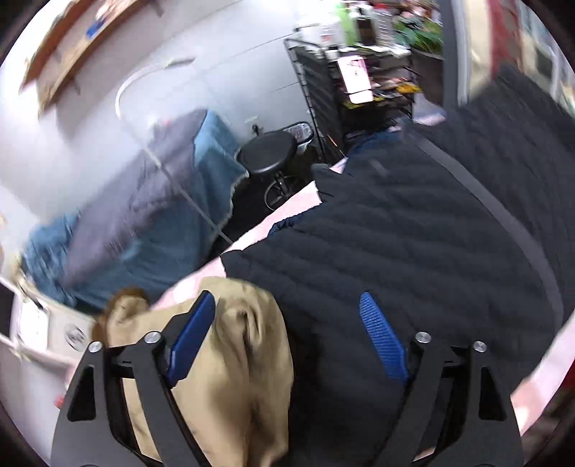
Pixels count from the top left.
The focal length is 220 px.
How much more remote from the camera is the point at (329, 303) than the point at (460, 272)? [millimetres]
44 mm
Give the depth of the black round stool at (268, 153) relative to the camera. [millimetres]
1036 mm
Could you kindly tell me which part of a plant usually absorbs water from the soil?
The roots
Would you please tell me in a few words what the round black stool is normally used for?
Sitting on
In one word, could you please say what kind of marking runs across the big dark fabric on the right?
Lines
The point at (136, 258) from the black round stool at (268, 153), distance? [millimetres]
806 mm
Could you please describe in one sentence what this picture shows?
A gripper with blue fingertips is over a beige cloth and a large piece of dark fabric, with a black stool, a black shelf unit and blue-covered furniture in the background.
